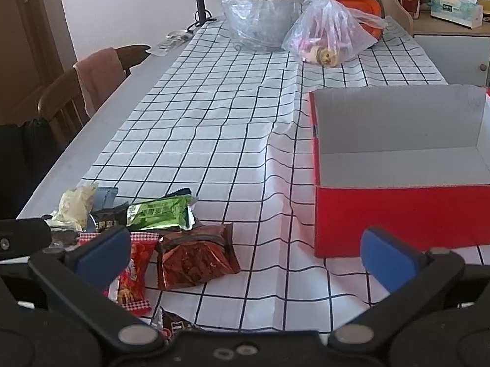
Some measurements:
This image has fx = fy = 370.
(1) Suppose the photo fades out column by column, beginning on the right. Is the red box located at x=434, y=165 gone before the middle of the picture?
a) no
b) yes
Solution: b)
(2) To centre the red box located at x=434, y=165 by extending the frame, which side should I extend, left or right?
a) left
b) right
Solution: b)
